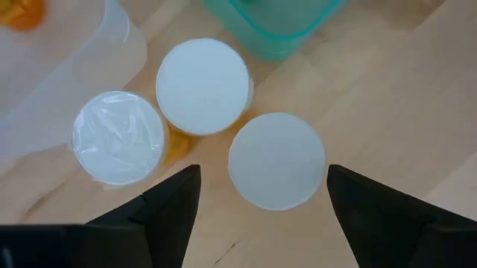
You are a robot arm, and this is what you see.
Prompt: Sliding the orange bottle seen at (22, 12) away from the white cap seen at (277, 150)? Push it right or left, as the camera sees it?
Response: left

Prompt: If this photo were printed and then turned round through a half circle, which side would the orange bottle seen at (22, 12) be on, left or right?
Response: right

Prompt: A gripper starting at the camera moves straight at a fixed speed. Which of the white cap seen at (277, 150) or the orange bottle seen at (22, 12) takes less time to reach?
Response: the white cap

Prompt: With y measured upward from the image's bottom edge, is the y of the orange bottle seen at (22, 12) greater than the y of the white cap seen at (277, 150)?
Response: yes

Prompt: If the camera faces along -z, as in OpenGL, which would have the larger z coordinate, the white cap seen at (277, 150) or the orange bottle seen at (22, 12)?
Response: the white cap

